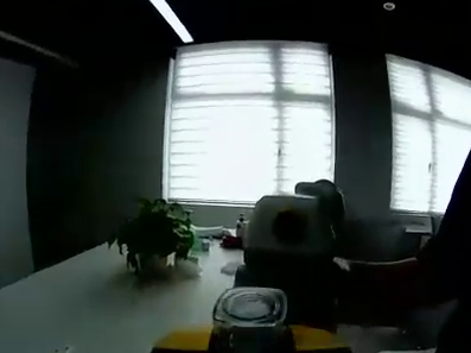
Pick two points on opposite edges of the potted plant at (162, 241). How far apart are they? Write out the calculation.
Physical size ~ 29.0 cm
Edge pixels: (133, 218), (182, 258)
Apparent size = sqrt((182 - 133)**2 + (258 - 218)**2) = 63 px
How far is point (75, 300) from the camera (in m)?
0.77
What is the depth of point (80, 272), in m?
1.01
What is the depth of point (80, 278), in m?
0.95
